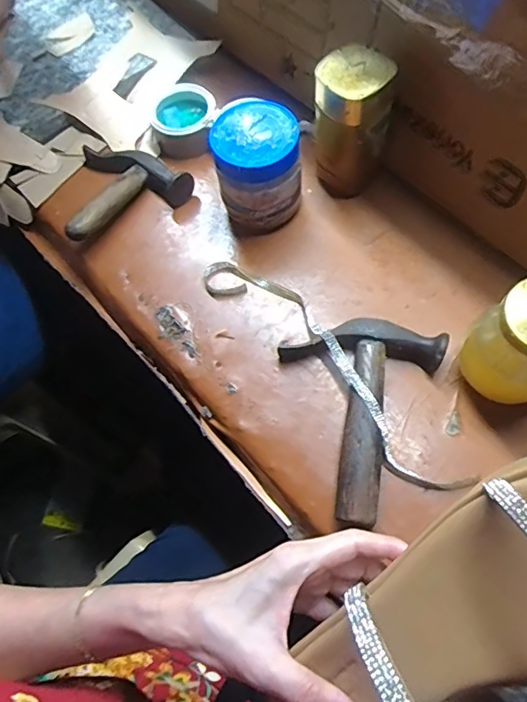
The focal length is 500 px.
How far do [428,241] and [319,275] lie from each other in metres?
0.108

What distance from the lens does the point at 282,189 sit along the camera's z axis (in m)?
0.437

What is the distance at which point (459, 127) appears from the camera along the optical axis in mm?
413

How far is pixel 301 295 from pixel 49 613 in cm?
30.2

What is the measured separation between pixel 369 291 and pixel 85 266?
26.8 centimetres

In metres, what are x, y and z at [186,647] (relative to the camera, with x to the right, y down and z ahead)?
(-0.043, 0.164, 0.279)

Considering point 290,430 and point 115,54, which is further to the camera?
point 115,54

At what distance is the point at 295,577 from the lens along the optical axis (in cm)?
28.8

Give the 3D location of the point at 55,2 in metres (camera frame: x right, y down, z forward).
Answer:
(-0.245, -0.410, 0.593)

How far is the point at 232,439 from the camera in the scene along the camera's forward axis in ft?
1.359

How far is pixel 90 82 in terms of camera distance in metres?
0.547

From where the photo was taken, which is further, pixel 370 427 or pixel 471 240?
pixel 471 240

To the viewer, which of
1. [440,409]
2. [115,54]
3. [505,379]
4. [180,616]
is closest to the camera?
[180,616]

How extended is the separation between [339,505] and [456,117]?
0.321 meters

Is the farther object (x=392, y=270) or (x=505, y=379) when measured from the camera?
(x=392, y=270)

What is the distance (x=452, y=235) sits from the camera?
467 mm

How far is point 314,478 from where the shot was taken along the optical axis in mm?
385

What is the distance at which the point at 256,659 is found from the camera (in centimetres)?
26.6

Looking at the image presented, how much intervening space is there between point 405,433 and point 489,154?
23.3cm

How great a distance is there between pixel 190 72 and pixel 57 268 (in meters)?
0.266

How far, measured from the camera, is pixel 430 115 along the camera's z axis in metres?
0.425

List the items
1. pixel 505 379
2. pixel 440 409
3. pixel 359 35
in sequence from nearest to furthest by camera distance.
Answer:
pixel 505 379, pixel 440 409, pixel 359 35

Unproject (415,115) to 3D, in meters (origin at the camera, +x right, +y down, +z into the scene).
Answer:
(0.131, -0.203, 0.433)
